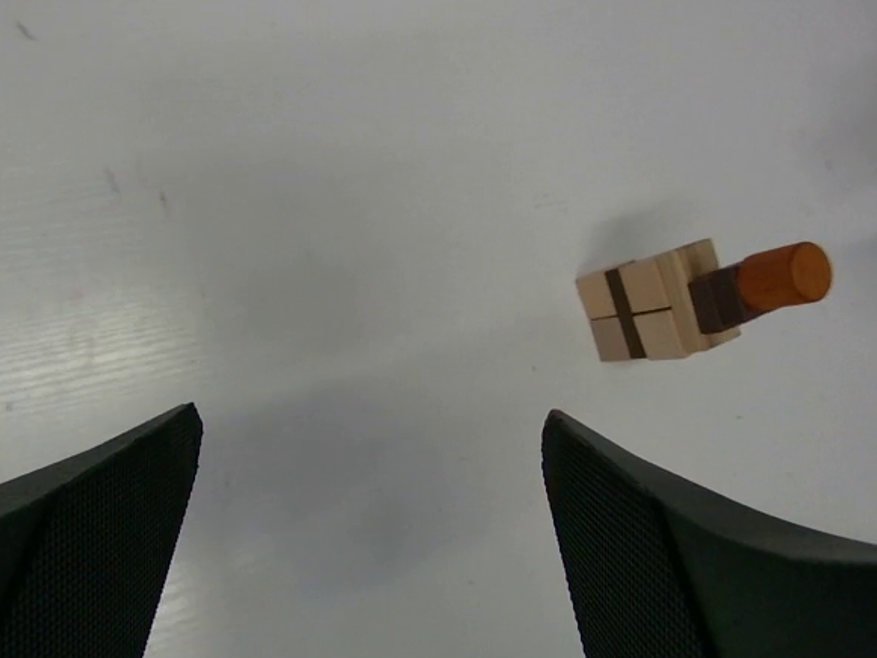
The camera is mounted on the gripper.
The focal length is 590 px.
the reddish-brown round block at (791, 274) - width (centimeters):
3
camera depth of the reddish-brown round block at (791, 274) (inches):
11
